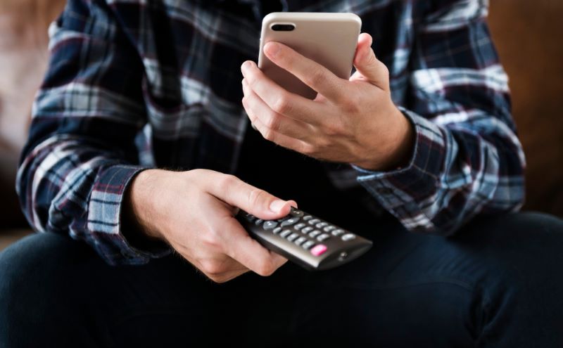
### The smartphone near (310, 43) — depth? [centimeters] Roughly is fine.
It's about 72 cm away.

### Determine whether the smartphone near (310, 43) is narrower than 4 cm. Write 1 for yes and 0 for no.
0

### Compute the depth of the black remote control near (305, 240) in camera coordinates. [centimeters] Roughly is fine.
Around 68 cm.

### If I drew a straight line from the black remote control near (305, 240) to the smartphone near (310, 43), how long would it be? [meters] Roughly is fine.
Around 0.16 m.

